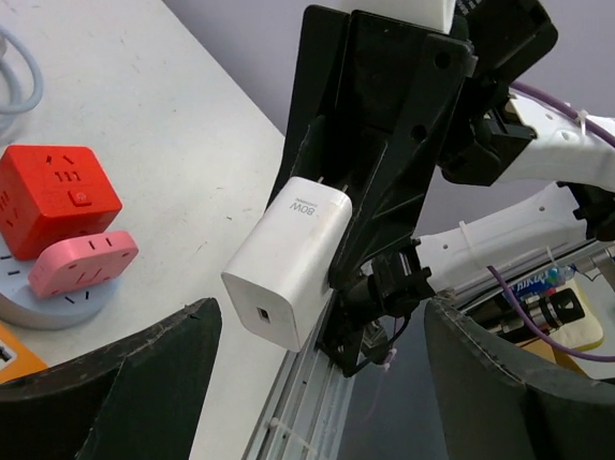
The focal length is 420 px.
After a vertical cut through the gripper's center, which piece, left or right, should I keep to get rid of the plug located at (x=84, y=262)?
right
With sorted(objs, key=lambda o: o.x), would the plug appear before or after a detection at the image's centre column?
before
